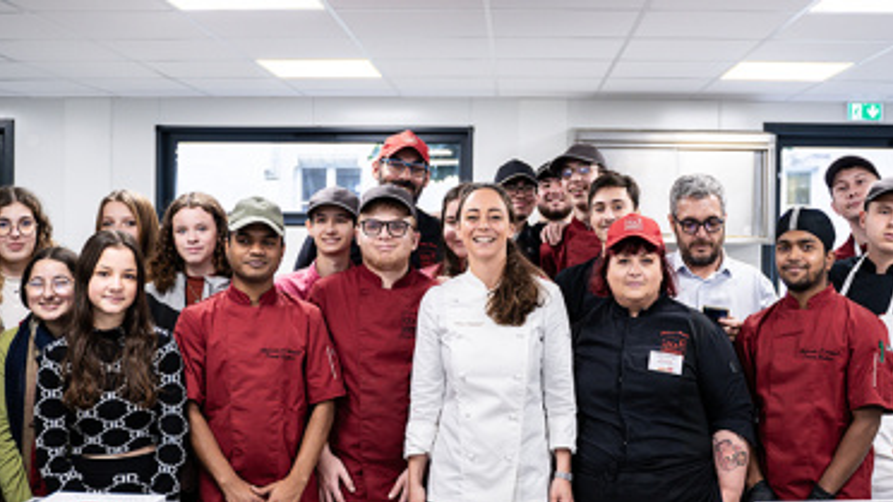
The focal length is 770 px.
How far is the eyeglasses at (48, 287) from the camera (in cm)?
207.8
